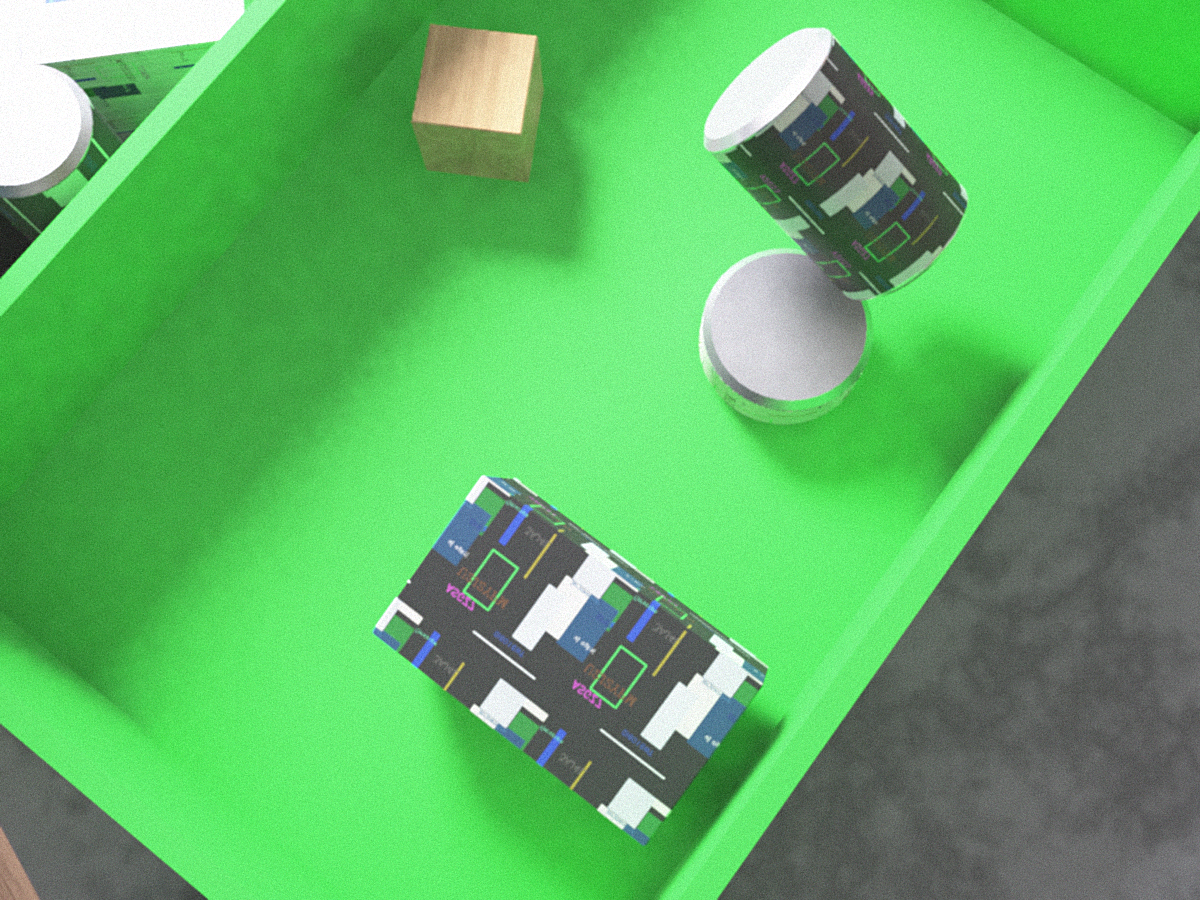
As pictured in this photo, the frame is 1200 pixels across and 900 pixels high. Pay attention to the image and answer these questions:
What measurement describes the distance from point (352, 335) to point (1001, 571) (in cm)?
35.3

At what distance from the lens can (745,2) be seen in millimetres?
741

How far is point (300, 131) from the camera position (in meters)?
0.699

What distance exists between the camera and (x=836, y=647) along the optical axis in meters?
0.630

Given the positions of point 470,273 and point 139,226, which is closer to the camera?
point 139,226

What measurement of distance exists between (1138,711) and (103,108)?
24.00 inches

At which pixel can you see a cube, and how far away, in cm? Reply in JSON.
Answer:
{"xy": [478, 102], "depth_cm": 66.7}

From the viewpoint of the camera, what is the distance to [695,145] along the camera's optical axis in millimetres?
720

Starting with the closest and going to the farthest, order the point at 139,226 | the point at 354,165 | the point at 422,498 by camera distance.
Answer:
the point at 139,226
the point at 422,498
the point at 354,165

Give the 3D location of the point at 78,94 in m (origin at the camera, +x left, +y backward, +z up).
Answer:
(0.236, -0.603, 0.161)

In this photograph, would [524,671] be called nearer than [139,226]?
Yes

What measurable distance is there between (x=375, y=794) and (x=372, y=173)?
0.325m

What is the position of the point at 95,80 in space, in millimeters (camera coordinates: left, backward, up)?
(256, -677, 188)

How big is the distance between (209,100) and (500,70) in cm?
14.6

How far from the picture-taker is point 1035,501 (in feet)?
2.211

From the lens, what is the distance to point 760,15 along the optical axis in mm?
739

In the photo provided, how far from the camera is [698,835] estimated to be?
63.4cm

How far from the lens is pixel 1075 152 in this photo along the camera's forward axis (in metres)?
0.716
